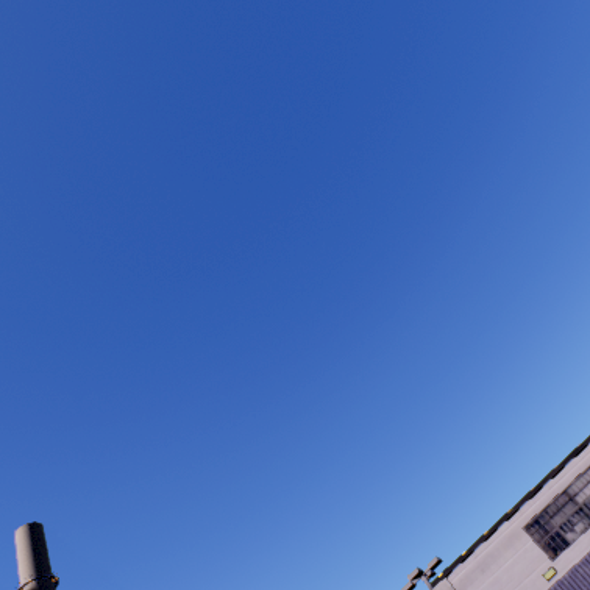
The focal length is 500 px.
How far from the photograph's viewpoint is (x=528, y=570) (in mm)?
16830

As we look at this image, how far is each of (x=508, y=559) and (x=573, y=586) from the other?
7.49 ft

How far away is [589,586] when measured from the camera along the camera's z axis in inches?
614

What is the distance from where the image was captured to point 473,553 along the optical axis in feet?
59.5

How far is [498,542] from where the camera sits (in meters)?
17.8

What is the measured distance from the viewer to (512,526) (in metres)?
17.8

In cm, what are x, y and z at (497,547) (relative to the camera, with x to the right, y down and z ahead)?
(786, 971, 1777)

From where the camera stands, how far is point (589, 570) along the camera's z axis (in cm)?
1582

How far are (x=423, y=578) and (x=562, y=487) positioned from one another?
31.8 ft

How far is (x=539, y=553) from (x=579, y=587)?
5.26 ft

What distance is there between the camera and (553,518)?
17.3 meters

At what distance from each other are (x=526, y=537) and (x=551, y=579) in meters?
1.55

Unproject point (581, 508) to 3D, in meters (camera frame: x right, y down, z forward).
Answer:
(10.67, 7.90, 16.95)

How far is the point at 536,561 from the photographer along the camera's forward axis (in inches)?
663

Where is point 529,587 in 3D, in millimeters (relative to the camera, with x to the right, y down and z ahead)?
(8591, 10614, 16547)

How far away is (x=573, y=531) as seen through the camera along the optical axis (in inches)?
659
